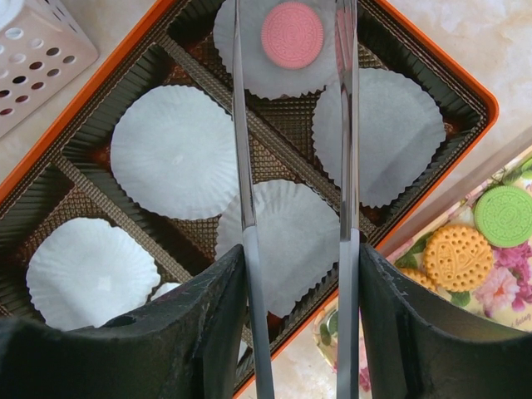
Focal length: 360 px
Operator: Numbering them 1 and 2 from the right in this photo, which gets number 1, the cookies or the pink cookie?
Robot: the cookies
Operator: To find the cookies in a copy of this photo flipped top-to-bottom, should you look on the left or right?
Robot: right
